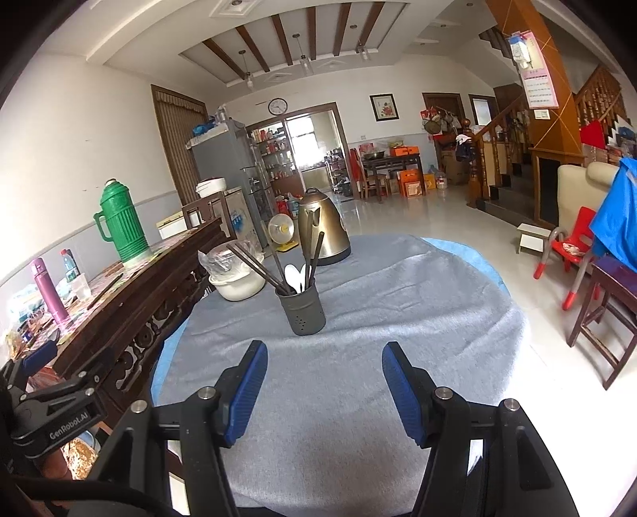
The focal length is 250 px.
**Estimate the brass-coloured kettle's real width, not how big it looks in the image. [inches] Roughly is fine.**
Around 5 inches.

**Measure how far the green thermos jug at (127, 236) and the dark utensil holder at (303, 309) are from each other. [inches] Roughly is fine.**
Around 28 inches.

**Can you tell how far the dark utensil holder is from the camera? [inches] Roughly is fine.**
Around 18 inches.

